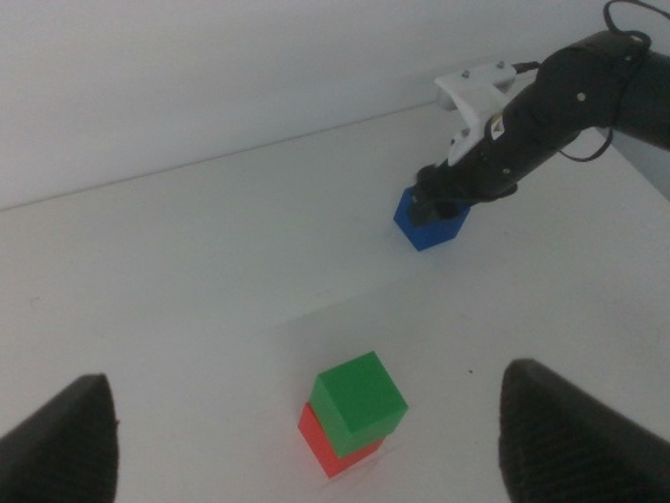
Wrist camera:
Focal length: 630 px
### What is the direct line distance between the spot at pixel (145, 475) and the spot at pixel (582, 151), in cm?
Approximately 66.2 cm.

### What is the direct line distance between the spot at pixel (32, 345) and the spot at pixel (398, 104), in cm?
Approximately 51.3 cm.

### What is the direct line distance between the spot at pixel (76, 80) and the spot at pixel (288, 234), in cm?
Approximately 26.9 cm.

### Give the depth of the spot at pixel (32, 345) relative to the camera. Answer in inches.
Approximately 22.3 in.

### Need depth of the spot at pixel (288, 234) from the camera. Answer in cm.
Approximately 70.7 cm.

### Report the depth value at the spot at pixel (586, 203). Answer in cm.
Approximately 78.7 cm.

